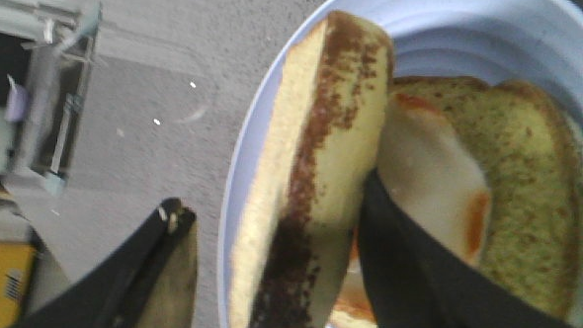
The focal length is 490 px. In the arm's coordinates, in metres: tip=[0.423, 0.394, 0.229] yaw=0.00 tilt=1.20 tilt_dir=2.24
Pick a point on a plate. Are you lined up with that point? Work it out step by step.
Plate: pixel (458, 16)
Where the gripper would land if lowered vertically: (276, 231)
Offset right in the image ≈ 0.000 m
Offset up in the image ≈ 0.095 m
Image right, in the arm's axes = (cos(yaw), sin(yaw)) = (cos(0.00), sin(0.00)) = (1.000, 0.000)
Image up, in the arm's axes = (-sin(yaw), cos(yaw)) = (0.000, 1.000)
Move = offset right × image right + offset up × image up = 0.000 × (1.000, 0.000) + 0.095 × (0.000, 1.000) = (0.000, 0.095) m
Target = tip + move = (0.423, 0.394) + (0.000, 0.095) = (0.423, 0.489) m
Distance to move = √(0.000² + 0.095²) = 0.095 m
Lined up (within 0.02 m)? 0.095 ≥ 0.02, so no
